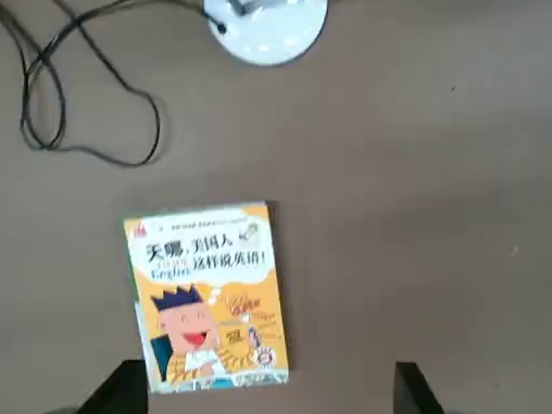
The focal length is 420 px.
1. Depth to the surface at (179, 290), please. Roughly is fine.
The distance between the lens and the surface at (179, 290) is 53cm.
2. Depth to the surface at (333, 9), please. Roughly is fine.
The distance between the lens and the surface at (333, 9) is 50cm.
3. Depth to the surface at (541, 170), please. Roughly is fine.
The distance between the lens and the surface at (541, 170) is 52cm.
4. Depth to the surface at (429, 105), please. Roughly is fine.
The distance between the lens and the surface at (429, 105) is 51cm.
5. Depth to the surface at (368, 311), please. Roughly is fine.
The distance between the lens and the surface at (368, 311) is 55cm.
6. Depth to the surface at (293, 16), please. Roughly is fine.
The distance between the lens and the surface at (293, 16) is 50cm.
